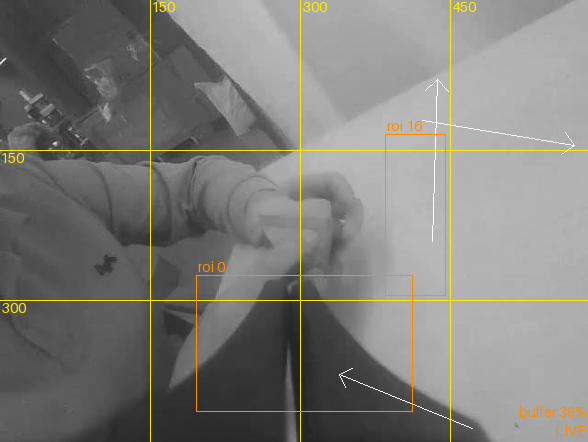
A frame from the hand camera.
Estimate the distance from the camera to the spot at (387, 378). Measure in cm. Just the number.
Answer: 7.1
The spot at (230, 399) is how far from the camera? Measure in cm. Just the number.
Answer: 6.2
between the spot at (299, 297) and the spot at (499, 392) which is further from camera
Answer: spot at (499, 392)
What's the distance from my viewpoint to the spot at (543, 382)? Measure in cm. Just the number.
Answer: 21.3
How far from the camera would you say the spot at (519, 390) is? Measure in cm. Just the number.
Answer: 21.7
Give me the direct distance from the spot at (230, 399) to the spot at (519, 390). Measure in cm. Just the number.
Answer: 20.4
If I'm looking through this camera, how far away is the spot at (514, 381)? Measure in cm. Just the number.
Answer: 22.1
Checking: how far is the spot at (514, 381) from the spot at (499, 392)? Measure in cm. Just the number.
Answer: 0.9
